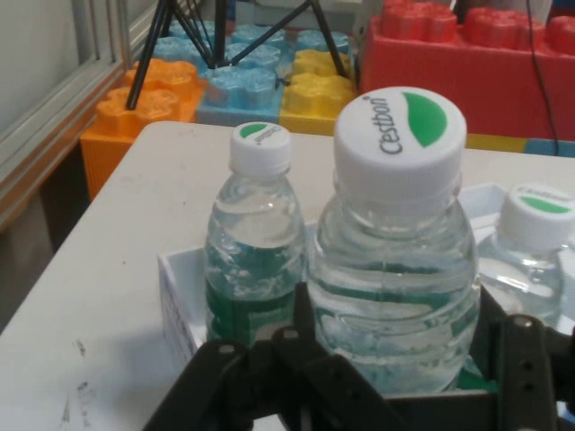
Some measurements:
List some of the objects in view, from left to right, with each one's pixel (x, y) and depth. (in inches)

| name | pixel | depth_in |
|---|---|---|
| orange plastic block | [170, 91] | 38.1 |
| blue plastic block | [170, 48] | 43.3 |
| blue plastic block | [176, 30] | 47.7 |
| white box | [181, 274] | 14.7 |
| black tripod | [214, 57] | 41.1 |
| blue plastic block | [234, 96] | 38.8 |
| blue plastic block | [248, 33] | 48.3 |
| blue plastic block | [268, 57] | 44.0 |
| blue plastic block | [308, 39] | 48.6 |
| yellow plastic block | [312, 103] | 38.4 |
| yellow plastic block | [321, 64] | 43.4 |
| yellow plastic block | [473, 141] | 39.7 |
| red plastic block | [483, 65] | 36.3 |
| blue plastic block | [533, 145] | 39.4 |

